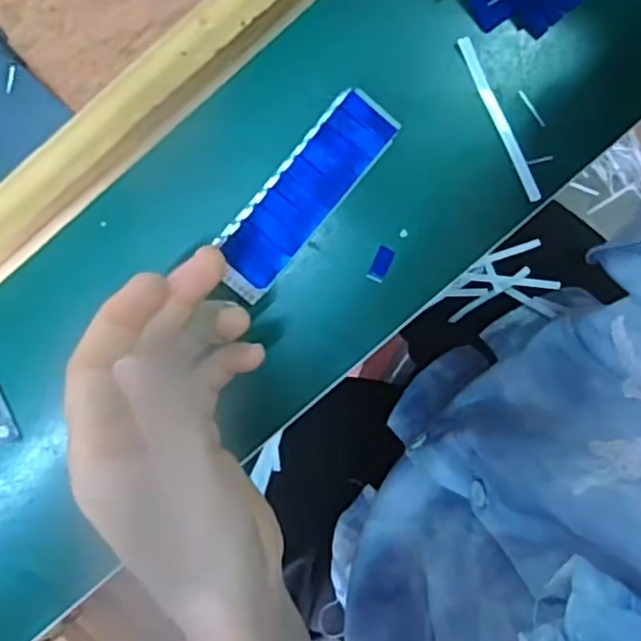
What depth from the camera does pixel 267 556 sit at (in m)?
0.25

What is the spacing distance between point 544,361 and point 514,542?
0.09 metres

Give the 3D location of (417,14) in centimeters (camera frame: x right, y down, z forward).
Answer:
(4.2, -13.3, 28.0)

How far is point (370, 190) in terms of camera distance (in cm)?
29.6

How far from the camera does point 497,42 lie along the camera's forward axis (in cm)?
28.1

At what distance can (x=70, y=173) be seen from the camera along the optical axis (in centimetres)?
25.9

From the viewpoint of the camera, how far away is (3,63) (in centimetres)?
26.4

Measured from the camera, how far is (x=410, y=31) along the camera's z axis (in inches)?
11.13

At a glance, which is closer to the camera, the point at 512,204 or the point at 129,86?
the point at 129,86

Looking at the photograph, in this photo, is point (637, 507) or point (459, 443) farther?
point (459, 443)

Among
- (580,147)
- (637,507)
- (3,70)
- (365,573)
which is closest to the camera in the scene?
(637,507)

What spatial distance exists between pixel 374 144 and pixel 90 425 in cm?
15.2

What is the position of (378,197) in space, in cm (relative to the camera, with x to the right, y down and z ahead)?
(2.6, -5.6, 29.8)

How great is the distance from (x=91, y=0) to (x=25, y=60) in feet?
0.11

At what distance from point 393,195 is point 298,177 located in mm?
47

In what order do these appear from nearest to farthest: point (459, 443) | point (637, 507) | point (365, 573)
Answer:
point (637, 507) < point (459, 443) < point (365, 573)

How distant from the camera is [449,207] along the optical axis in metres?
0.30

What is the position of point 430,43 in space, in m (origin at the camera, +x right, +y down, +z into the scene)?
(0.048, -0.121, 0.282)

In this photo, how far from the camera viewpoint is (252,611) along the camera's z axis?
0.25 meters

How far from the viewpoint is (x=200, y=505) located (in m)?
0.24

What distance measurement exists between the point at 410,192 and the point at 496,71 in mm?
66

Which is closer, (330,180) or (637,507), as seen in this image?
(637,507)

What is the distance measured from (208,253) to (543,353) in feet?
0.57
